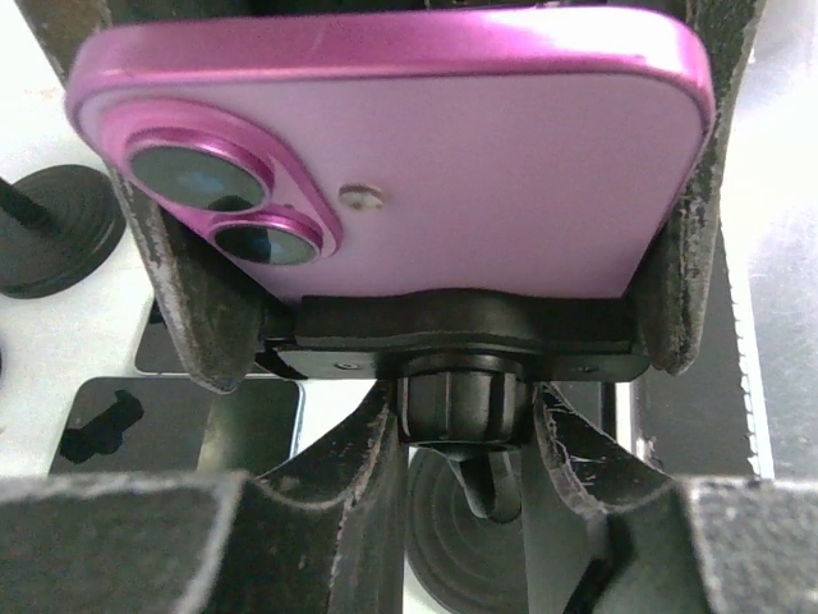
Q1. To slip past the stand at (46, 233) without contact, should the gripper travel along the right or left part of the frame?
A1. right

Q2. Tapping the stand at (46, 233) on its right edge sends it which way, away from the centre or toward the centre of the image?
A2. away from the centre

